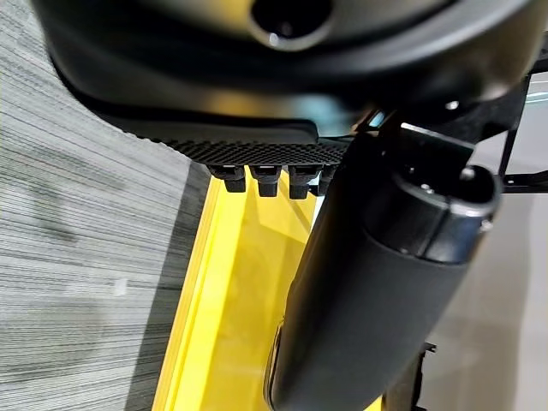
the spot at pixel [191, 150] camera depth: 9.0 cm
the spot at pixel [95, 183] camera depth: 59.3 cm
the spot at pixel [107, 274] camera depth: 62.8 cm
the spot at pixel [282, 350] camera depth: 10.5 cm
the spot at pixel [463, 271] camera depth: 6.1 cm
